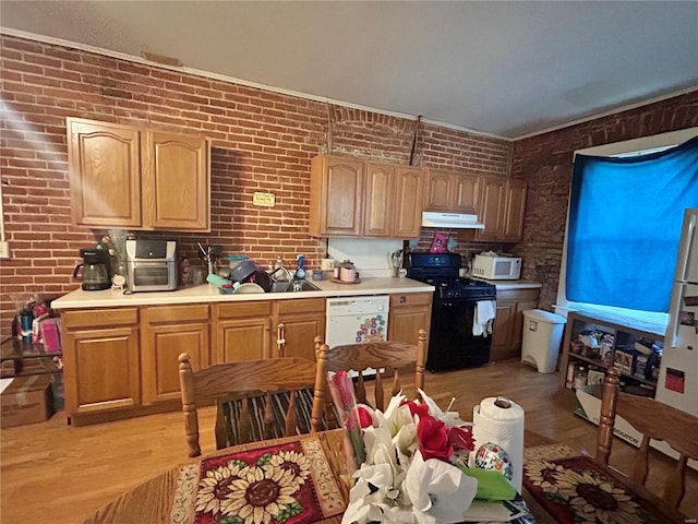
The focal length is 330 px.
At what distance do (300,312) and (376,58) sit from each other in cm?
201

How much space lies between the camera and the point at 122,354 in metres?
2.29

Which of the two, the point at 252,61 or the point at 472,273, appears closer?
the point at 252,61

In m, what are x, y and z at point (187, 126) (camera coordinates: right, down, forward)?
(-1.36, -1.14, 2.80)

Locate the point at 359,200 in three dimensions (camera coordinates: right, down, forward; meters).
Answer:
(0.10, -0.59, 3.20)

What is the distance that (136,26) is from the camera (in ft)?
7.08

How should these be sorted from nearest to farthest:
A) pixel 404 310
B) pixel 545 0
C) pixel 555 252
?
pixel 545 0 < pixel 404 310 < pixel 555 252

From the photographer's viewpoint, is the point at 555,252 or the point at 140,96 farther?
the point at 555,252

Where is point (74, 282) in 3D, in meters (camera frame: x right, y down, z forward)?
(-2.11, 0.16, 2.57)

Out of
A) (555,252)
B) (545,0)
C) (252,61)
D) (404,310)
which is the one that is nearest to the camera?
(545,0)

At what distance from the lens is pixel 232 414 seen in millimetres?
2205

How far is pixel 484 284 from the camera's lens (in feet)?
11.4

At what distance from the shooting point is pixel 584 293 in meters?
3.35

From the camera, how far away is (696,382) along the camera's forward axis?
2.04m

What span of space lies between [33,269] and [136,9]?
1944 mm

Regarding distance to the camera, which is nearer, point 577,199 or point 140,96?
point 140,96

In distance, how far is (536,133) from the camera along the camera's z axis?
13.0 feet

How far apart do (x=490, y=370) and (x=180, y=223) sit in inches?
128

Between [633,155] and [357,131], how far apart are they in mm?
2557

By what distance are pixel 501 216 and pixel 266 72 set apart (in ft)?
9.61

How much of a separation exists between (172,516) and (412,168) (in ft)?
10.5

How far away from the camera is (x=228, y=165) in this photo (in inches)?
117

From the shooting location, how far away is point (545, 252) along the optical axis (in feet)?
12.6
